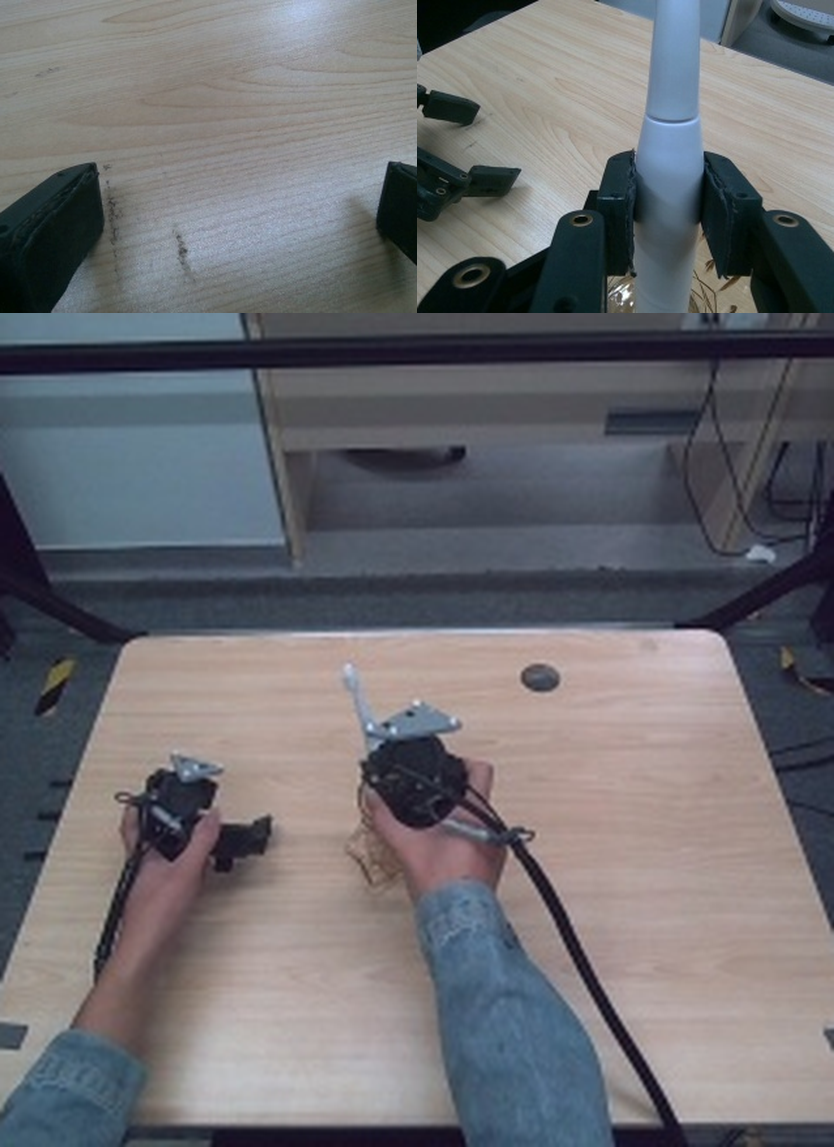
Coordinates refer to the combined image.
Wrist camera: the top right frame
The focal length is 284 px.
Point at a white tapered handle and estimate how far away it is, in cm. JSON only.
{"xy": [670, 131], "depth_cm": 8.4}
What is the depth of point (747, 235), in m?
0.076
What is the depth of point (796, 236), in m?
0.064
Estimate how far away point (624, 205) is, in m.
0.075
